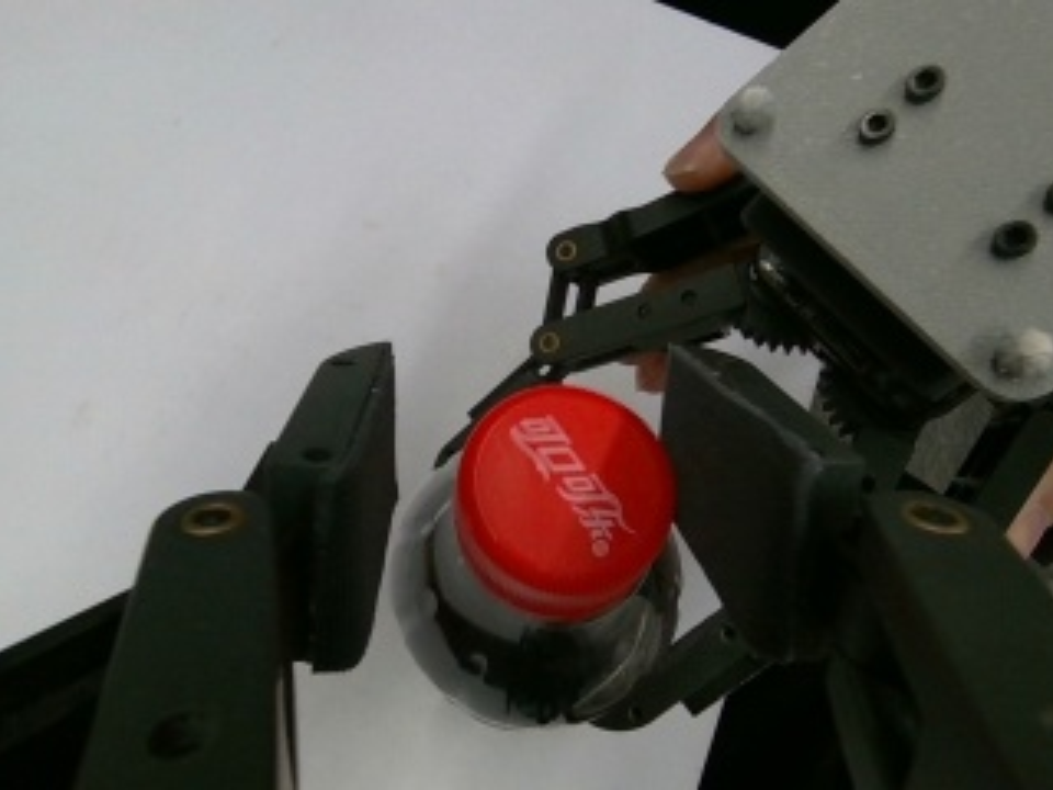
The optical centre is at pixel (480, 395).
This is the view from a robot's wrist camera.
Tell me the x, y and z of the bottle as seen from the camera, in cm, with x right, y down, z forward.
0.7, 2.0, 8.9
